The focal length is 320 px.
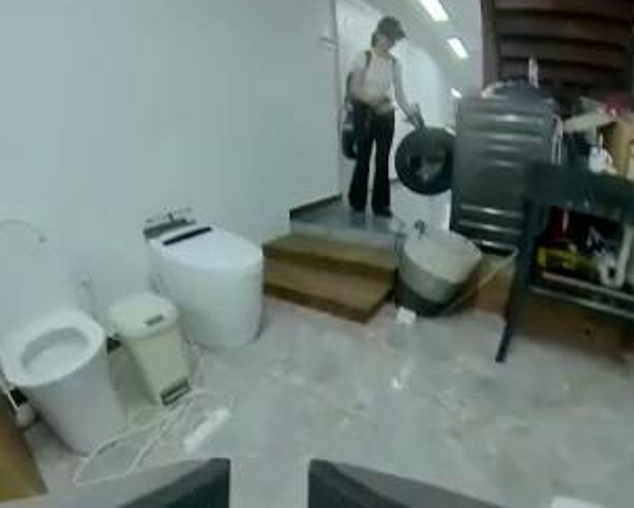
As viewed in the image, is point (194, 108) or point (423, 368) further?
point (194, 108)

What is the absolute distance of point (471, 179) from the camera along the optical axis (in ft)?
5.815

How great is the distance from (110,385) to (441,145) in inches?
95.45

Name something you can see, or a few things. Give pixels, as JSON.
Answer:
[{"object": "person", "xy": [383, 116]}]

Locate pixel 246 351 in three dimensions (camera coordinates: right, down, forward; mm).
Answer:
(-332, 466, 1435)

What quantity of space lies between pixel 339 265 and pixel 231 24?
170.7cm

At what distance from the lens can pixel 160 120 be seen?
151.5cm

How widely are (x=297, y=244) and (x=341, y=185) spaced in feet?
4.063

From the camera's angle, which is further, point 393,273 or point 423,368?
point 393,273

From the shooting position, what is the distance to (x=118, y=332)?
3.087 ft

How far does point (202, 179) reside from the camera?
180.6 cm

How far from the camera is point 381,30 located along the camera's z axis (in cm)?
220.1

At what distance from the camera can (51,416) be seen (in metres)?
0.702

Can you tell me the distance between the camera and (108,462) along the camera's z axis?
2.557 feet

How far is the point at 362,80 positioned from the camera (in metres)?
2.393

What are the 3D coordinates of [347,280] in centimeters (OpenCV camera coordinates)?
(18.8, 15.8, 194.8)

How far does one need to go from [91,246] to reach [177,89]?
0.967 m

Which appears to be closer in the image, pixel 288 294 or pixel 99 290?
pixel 99 290
